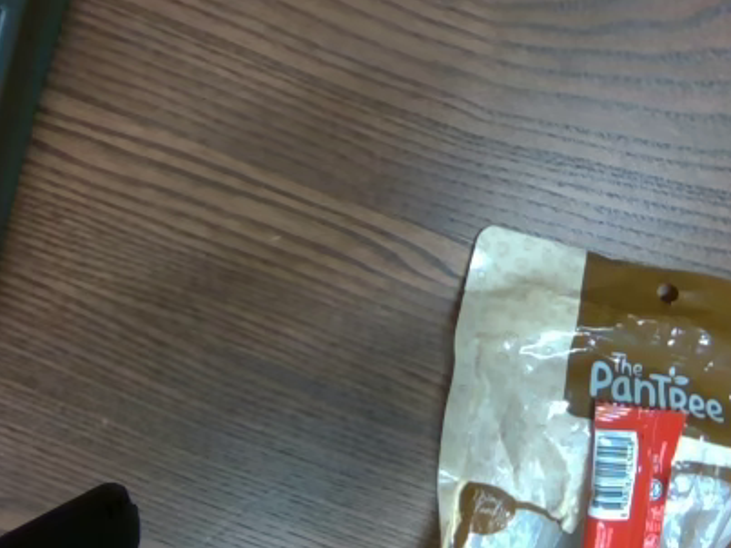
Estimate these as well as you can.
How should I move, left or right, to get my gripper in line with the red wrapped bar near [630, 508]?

right

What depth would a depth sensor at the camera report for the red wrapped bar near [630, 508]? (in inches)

roughly 8.4 in

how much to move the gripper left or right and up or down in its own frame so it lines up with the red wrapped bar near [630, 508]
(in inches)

right 2.7 in and down 3.4 in

